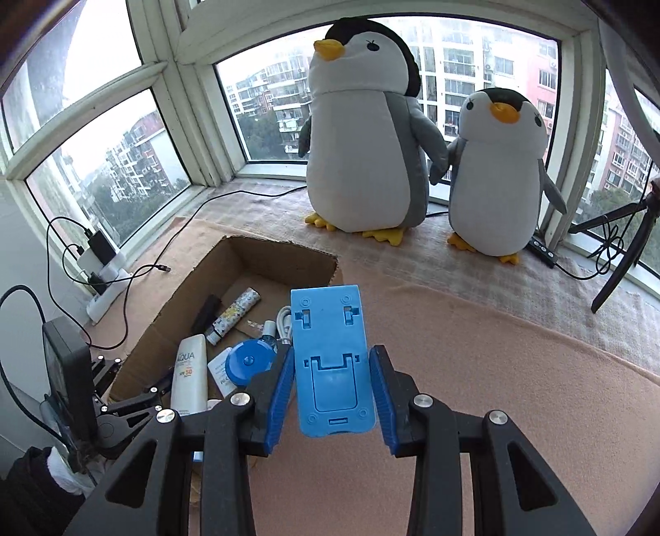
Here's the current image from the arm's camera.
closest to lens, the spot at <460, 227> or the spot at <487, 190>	the spot at <487, 190>
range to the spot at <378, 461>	6.9 inches
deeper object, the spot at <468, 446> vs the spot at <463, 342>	the spot at <463, 342>
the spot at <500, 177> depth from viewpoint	8.3 inches
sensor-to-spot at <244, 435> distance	2.5 inches
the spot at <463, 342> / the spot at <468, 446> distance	7.5 inches
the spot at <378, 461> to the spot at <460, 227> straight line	11.0 inches
